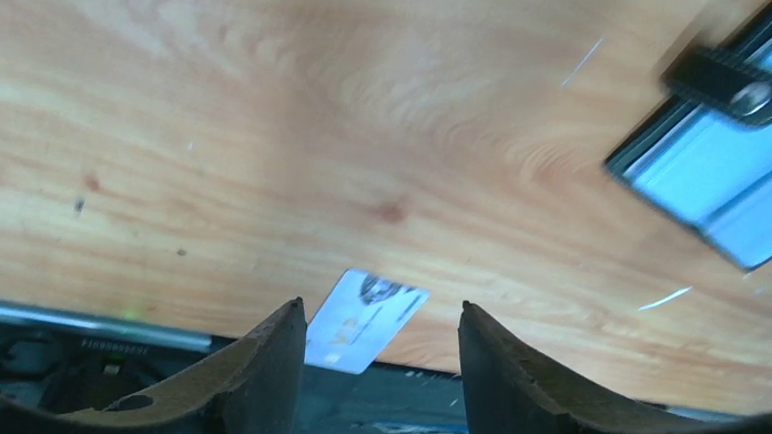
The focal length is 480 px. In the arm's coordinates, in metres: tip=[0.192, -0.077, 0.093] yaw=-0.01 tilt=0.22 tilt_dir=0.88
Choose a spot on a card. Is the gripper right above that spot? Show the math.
Card: at (369, 305)
Going straight down, the gripper lands at: (355, 164)
Gap right in the picture: about 0.007 m
Gap up in the picture: about -0.096 m
Picture right, in the arm's axes = (cos(yaw), sin(yaw)) = (cos(-0.01), sin(-0.01)) = (1.000, -0.010)
Picture up, in the arm's axes = (-sin(yaw), cos(yaw)) = (0.010, 1.000)
Move = gap right * picture right + gap up * picture up = 0.007 * (1.000, -0.010) + (-0.096) * (0.010, 1.000) = (0.006, -0.096) m
New position = tip + move = (0.192, -0.077) + (0.006, -0.096) = (0.198, -0.173) m
Length of the move = sqrt(0.006^2 + (-0.096)^2) = 0.096 m
Lined up (within 0.02 m)? 0.096 >= 0.02, so no
